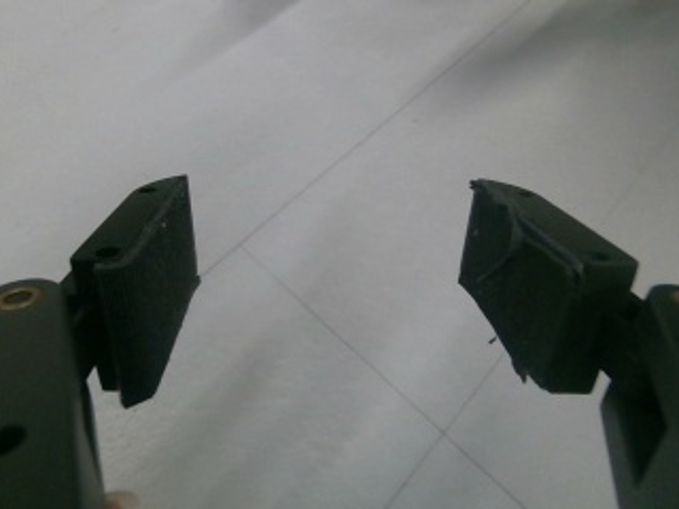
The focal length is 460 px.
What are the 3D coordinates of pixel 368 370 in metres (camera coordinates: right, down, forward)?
(0.009, 0.038, 0.152)

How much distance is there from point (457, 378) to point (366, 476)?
0.140 ft

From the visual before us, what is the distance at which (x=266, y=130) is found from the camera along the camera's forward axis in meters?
0.192

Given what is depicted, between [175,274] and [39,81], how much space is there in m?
0.158

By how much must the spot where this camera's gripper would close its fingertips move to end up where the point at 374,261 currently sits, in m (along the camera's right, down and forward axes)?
(0.017, 0.007, 0.062)

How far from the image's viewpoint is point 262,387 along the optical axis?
0.477 ft

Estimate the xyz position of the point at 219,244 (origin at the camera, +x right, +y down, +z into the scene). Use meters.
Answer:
(-0.044, -0.003, 0.166)

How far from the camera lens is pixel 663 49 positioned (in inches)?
9.29

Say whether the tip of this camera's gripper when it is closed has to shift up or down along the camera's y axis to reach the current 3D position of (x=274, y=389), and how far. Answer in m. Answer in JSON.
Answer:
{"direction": "down", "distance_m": 0.047}

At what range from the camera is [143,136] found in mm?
184

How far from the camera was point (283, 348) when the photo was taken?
0.497 feet

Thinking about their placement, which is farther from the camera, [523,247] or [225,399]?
[225,399]

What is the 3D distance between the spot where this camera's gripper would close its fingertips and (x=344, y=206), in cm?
7.2

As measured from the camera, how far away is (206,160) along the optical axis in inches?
7.16

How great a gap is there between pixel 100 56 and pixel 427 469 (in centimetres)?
21.5

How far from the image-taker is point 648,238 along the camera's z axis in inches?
7.30

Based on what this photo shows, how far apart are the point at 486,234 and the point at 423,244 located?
0.225 feet

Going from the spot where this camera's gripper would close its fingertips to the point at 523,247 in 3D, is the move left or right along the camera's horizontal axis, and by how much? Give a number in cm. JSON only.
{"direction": "right", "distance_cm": 4.0}

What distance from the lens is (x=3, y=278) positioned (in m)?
0.150

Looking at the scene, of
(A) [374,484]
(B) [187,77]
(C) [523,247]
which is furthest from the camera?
(B) [187,77]

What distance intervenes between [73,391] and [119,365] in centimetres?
2.5

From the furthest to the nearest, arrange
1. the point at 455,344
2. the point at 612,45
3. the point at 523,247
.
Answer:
the point at 612,45, the point at 455,344, the point at 523,247

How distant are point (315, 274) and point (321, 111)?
0.253 ft

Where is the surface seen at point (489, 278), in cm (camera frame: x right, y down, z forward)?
(3.3, 0.5, 10.5)

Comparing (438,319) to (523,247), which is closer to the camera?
(523,247)

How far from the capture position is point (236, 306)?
156 millimetres

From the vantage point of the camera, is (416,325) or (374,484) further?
(416,325)
